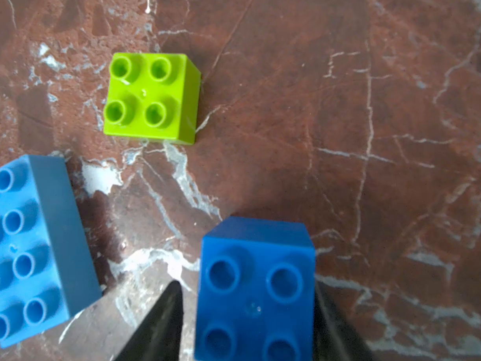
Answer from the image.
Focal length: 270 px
The straight-line distance between the gripper tips and the small blue brick at <257, 295> is 1.0 inches.
For the jaws to point directly at the small green brick at <152, 96>, the camera frame direction is up.
The long light-blue brick at <28, 250> lies roughly 3.4 inches from the fingertips.
